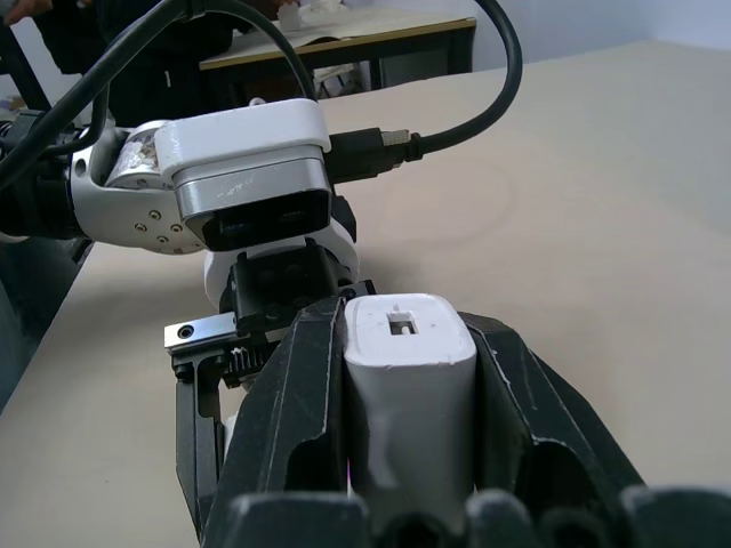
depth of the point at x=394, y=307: 3 inches
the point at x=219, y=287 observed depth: 7 inches
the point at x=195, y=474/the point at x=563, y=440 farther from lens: the point at x=195, y=474
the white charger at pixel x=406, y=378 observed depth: 3 inches
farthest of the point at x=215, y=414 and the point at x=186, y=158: the point at x=215, y=414
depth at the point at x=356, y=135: 6 inches
